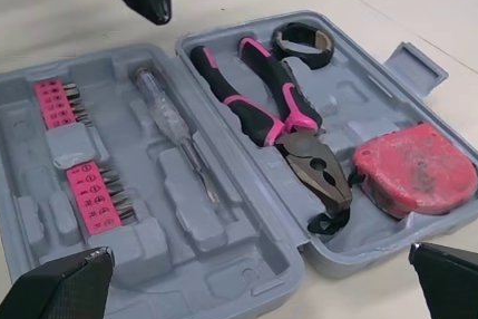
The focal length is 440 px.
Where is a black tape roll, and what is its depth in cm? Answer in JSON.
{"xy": [304, 44], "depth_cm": 32.0}
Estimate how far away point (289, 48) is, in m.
0.305
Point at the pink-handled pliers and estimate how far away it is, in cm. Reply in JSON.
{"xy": [301, 150], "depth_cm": 24.4}
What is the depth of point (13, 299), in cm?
7.1
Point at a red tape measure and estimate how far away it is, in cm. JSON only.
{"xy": [416, 168], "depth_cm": 23.1}
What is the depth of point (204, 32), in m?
0.306
